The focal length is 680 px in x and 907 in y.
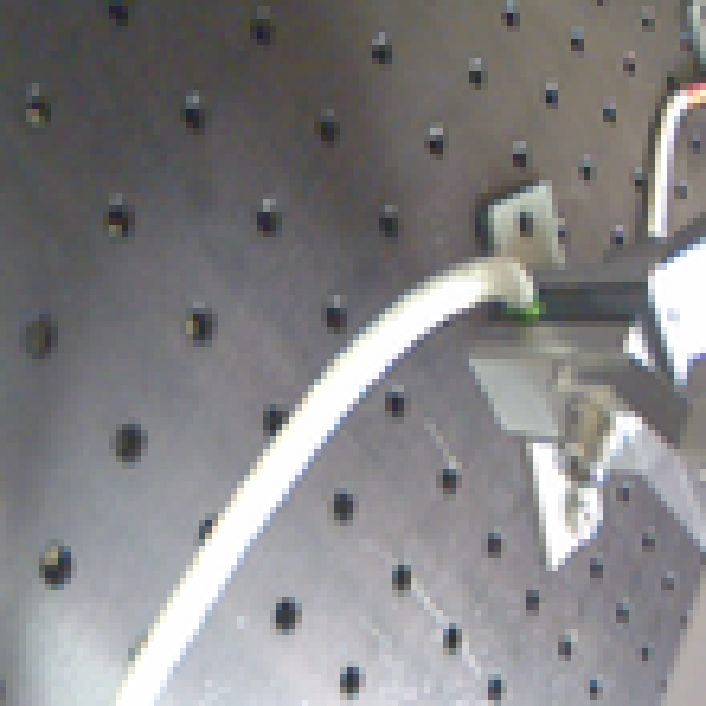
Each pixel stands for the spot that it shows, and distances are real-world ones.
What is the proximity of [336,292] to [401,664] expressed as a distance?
7.6cm

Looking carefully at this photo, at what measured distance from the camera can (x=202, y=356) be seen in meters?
0.146

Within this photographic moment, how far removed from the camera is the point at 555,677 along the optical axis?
0.700 feet

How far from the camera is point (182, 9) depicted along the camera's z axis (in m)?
0.143

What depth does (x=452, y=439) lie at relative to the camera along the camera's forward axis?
0.187m

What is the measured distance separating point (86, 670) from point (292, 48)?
0.116 metres

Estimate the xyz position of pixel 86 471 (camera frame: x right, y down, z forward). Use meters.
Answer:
(-0.054, 0.018, 0.131)

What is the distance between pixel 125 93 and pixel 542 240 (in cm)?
12.8

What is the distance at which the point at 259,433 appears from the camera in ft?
0.504

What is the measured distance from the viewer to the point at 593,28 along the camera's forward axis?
0.230m

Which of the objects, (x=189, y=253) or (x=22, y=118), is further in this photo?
(x=189, y=253)

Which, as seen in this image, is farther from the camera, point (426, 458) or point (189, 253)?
point (426, 458)

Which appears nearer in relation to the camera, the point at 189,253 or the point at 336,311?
the point at 189,253

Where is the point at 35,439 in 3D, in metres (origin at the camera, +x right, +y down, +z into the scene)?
(-0.063, 0.013, 0.125)

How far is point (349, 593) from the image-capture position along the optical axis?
0.167m

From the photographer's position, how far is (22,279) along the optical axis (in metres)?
0.124

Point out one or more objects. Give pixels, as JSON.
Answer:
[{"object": "cable", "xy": [311, 433]}]

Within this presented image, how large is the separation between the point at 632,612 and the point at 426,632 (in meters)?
0.107
